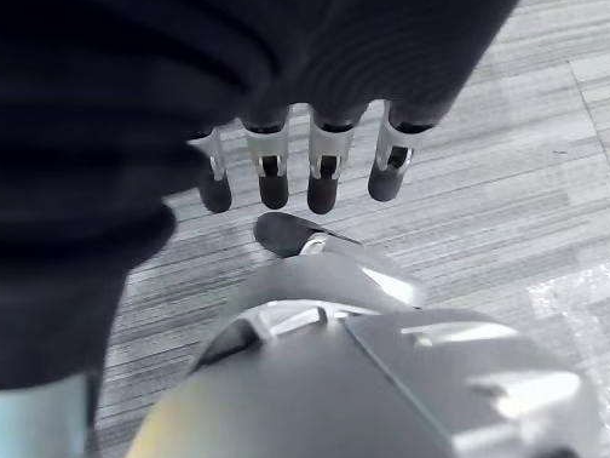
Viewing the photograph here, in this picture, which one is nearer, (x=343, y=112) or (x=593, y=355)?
(x=343, y=112)

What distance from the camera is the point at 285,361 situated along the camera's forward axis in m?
0.127

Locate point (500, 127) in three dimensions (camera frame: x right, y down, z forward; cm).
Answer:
(31.6, -16.4, 65.3)

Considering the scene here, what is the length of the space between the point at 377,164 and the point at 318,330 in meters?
0.076

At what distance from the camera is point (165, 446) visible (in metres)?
0.111

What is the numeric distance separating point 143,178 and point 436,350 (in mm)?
107

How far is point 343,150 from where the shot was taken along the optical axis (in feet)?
0.505

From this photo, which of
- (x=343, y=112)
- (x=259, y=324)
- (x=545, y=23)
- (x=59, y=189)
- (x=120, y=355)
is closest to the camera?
(x=59, y=189)

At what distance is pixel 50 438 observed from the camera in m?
0.111

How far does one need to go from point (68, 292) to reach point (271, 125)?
8.8cm

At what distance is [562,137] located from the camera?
2.173 feet

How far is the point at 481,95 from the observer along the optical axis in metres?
0.656

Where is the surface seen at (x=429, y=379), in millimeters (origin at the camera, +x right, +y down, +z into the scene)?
(36, 44, 114)

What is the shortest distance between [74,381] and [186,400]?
3.5 centimetres

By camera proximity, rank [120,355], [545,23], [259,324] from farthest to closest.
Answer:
[545,23]
[120,355]
[259,324]

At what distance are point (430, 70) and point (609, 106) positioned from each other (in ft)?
2.564

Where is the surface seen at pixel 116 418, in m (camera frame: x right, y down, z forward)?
(-0.255, 0.257, 0.496)

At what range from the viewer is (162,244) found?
0.276ft

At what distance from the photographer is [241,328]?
15.3 cm

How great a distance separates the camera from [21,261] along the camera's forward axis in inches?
2.45

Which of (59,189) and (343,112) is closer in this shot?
(59,189)

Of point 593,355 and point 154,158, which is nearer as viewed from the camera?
point 154,158

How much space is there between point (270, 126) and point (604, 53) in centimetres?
80.8
